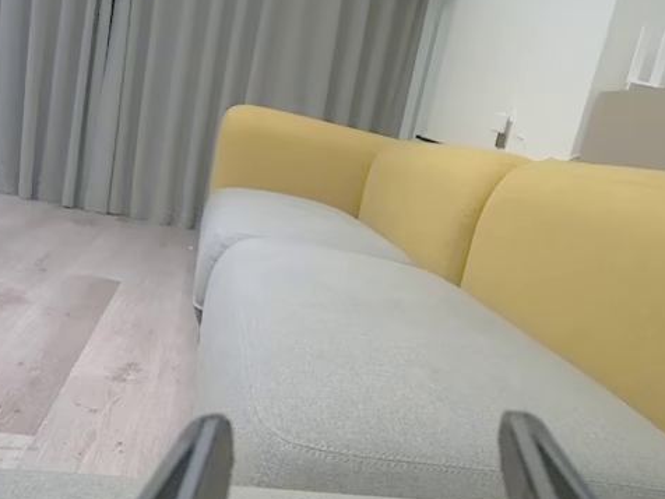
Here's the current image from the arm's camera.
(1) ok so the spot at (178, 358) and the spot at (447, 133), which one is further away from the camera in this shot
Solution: the spot at (447, 133)
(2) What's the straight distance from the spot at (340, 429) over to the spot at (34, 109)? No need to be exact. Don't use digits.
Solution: three hundred twenty-seven centimetres
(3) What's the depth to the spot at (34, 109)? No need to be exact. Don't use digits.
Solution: three hundred forty-five centimetres
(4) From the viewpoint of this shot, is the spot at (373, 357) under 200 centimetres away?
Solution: yes
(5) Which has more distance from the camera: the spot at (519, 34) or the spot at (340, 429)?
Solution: the spot at (519, 34)
